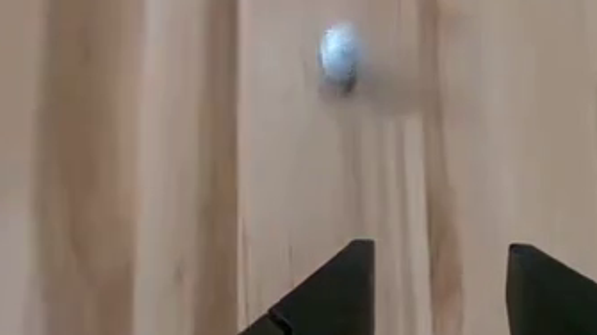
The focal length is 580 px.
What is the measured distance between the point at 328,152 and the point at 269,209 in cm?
3.8

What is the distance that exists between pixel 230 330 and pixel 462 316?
0.11 metres

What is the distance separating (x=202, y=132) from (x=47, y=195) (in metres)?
0.07

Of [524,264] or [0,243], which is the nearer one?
[524,264]

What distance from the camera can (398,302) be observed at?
0.26 meters

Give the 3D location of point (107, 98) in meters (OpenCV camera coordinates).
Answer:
(-0.085, -0.031, 0.280)

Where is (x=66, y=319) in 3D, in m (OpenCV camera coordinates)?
(-0.096, 0.065, 0.263)

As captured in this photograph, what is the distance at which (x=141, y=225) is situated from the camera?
27.0 cm

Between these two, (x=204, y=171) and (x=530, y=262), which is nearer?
(x=530, y=262)

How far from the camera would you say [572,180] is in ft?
0.90

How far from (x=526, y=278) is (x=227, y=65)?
0.22 metres

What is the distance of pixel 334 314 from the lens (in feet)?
0.25

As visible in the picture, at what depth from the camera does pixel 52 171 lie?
27.4 centimetres

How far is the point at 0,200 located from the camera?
0.892 feet

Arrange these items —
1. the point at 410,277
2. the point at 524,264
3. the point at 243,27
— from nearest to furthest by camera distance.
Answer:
the point at 524,264, the point at 410,277, the point at 243,27

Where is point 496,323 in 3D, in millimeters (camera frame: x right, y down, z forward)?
(94, 74, 262)

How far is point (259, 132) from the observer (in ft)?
0.91

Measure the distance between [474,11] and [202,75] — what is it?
0.459 ft

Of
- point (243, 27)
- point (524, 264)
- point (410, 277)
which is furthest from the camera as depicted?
point (243, 27)

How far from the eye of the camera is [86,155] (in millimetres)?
276

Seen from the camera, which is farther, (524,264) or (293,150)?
(293,150)

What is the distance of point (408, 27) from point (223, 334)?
170mm

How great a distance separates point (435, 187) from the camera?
0.27m
